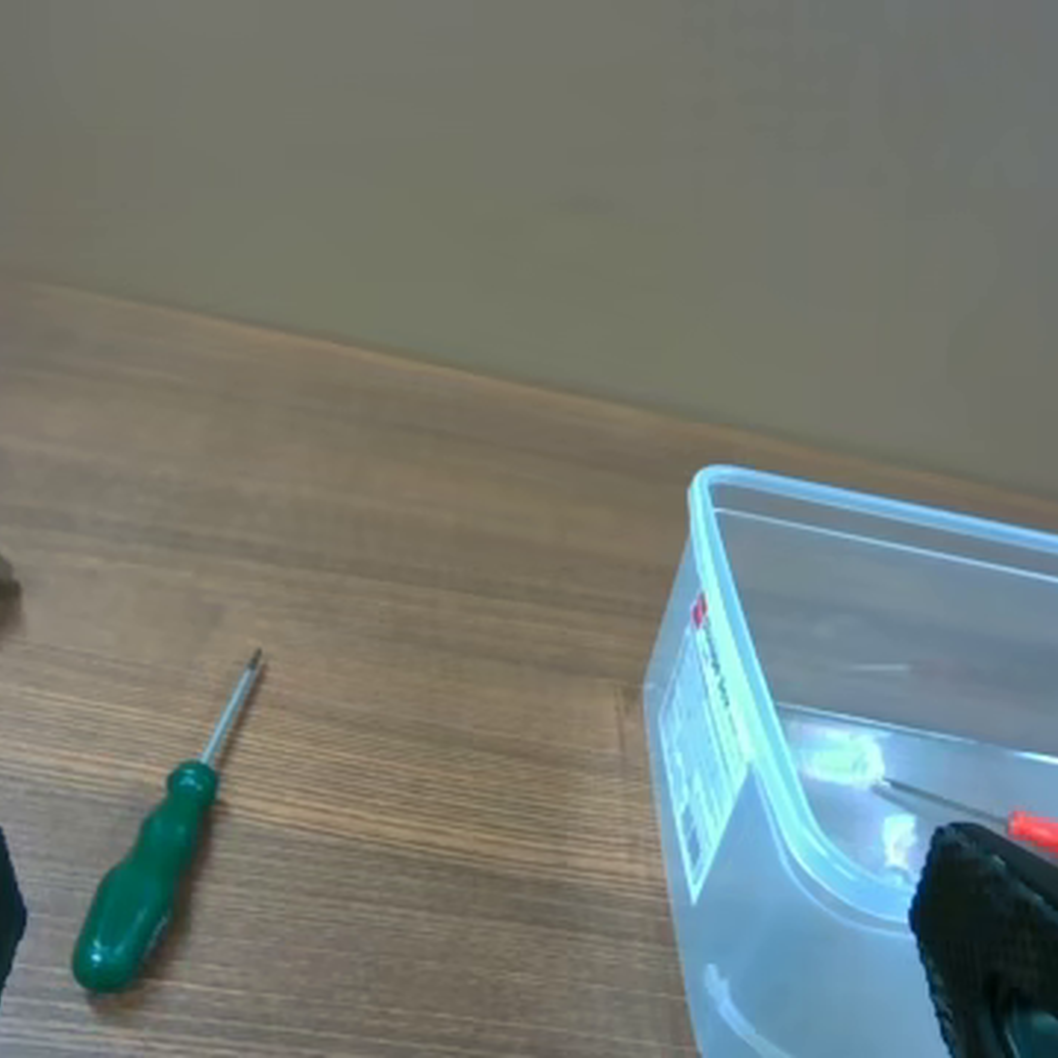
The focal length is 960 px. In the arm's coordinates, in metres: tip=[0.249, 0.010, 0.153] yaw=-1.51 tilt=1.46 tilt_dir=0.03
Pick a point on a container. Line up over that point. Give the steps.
Container: pixel (1044, 674)
Where the gripper would land: below the picture
Offset right in the picture ≈ 0.258 m
Offset up in the picture ≈ 0.226 m
Picture right, in the arm's axes = (cos(yaw), sin(yaw)) = (cos(-1.51), sin(-1.51)) = (0.061, -0.998)
Picture up, in the arm's axes = (-sin(yaw), cos(yaw)) = (0.998, 0.061)
Move = offset right × picture right + offset up × picture up = 0.258 × (0.061, -0.998) + 0.226 × (0.998, 0.061) = (0.241, -0.244) m
Goal = tip + move = (0.249, 0.010) + (0.241, -0.244) = (0.490, -0.234) m
Length of the move = √(0.241² + (-0.244)²) = 0.343 m
Lined up already (within 0.02 m)? 0.343 ≥ 0.02, so no
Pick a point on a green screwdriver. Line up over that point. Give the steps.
Green screwdriver: pixel (130, 912)
Where the gripper would land: below the picture
Offset right in the picture ≈ -0.058 m
Offset up in the picture ≈ 0.091 m
Picture right, in the arm's axes = (cos(yaw), sin(yaw)) = (cos(-1.51), sin(-1.51)) = (0.061, -0.998)
Picture up, in the arm's axes = (-sin(yaw), cos(yaw)) = (0.998, 0.061)
Move = offset right × picture right + offset up × picture up = -0.058 × (0.061, -0.998) + 0.091 × (0.998, 0.061) = (0.087, 0.063) m
Goal = tip + move = (0.249, 0.010) + (0.087, 0.063) = (0.336, 0.073) m
Length of the move = √(0.087² + 0.063²) = 0.107 m
Lined up already (within 0.02 m)? 0.107 ≥ 0.02, so no
